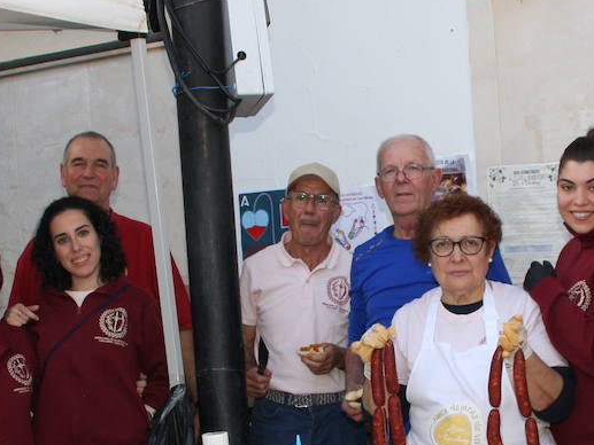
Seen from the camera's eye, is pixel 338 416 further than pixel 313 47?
No

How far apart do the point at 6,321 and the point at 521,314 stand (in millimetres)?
1910

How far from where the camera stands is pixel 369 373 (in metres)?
3.54

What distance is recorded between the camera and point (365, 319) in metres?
4.27

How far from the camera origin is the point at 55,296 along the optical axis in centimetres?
429

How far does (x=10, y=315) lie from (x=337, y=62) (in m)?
2.29

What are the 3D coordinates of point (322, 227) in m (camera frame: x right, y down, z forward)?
(0.11, 0.02, 4.72)

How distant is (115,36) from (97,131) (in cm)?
260

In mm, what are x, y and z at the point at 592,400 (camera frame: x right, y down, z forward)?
(952, 576, 3640)

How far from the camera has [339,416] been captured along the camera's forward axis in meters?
4.57

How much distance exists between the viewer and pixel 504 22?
526 centimetres

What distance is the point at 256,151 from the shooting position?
243 inches

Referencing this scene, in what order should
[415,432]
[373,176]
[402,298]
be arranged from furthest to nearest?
[373,176] > [402,298] > [415,432]

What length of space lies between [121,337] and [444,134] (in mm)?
1999

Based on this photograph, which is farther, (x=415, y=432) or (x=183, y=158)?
(x=183, y=158)

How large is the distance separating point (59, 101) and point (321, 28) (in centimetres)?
175

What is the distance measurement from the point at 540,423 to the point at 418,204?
3.87ft

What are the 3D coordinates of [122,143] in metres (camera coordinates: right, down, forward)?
(-0.96, -0.43, 6.54)

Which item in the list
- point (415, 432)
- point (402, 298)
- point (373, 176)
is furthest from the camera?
point (373, 176)

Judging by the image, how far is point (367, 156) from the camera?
5.74m

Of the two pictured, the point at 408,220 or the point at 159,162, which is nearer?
the point at 408,220

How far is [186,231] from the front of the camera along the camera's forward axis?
14.7 feet

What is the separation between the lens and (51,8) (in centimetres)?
368
